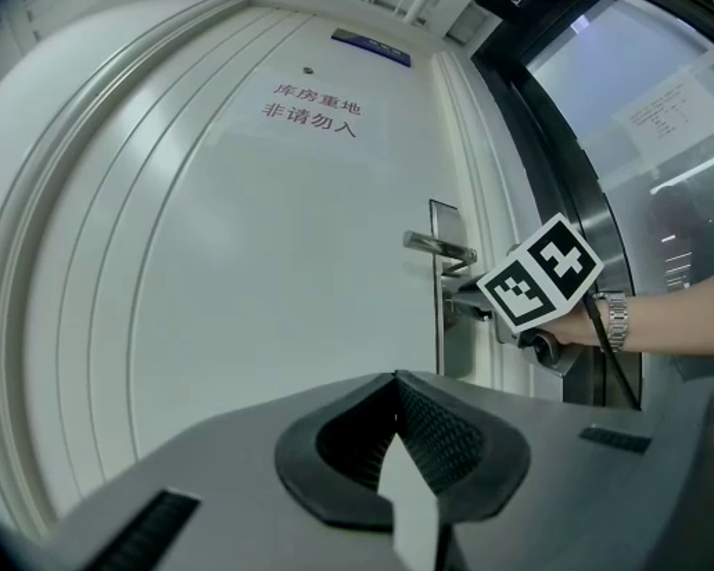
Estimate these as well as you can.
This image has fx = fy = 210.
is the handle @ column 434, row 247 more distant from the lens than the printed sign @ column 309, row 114 nope
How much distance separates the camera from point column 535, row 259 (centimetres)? about 12.2 centimetres
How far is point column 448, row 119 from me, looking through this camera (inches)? about 17.6 inches
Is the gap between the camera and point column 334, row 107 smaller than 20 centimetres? nope
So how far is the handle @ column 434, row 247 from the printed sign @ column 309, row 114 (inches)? about 13.8 inches
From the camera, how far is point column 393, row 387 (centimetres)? about 10.1 centimetres
